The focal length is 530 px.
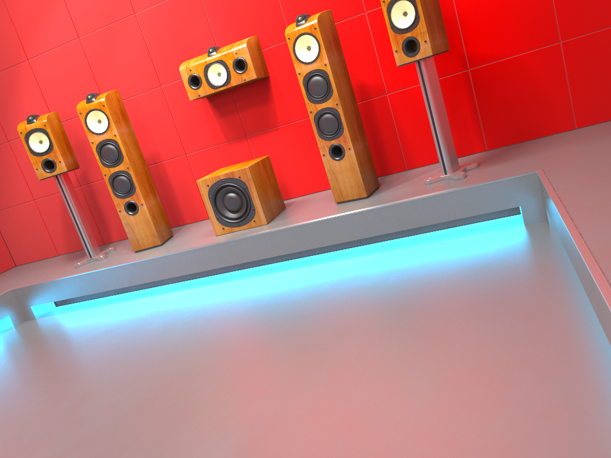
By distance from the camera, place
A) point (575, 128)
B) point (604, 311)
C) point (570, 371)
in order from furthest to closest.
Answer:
point (575, 128) > point (570, 371) > point (604, 311)

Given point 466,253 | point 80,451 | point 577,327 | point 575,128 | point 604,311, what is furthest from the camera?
point 575,128

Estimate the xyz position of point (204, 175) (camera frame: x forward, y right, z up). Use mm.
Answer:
(3841, -734, 392)

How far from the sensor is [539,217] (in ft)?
8.26

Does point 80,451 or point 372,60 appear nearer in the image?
point 80,451

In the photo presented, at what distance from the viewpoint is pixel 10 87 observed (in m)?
4.07

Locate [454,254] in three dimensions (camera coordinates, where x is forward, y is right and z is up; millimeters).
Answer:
(2464, 693, -121)

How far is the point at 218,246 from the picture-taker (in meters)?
3.07

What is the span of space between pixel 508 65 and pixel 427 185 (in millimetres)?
906

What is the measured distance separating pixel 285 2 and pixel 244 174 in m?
1.14

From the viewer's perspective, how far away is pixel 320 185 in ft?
11.9

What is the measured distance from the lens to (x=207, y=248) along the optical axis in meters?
3.10

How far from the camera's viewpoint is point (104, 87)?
3.85m

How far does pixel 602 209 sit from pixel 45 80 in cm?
382

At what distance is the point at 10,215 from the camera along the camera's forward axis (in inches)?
177

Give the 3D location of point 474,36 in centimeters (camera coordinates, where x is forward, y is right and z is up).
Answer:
(306, 98, 111)

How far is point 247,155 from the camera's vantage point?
3.70 metres

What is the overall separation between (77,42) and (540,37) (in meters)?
3.08

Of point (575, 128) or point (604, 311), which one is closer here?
point (604, 311)

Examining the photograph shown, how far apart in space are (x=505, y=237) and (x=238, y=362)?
4.44ft

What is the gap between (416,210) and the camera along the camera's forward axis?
2.67 m

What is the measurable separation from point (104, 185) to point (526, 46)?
122 inches

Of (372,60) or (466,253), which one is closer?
(466,253)
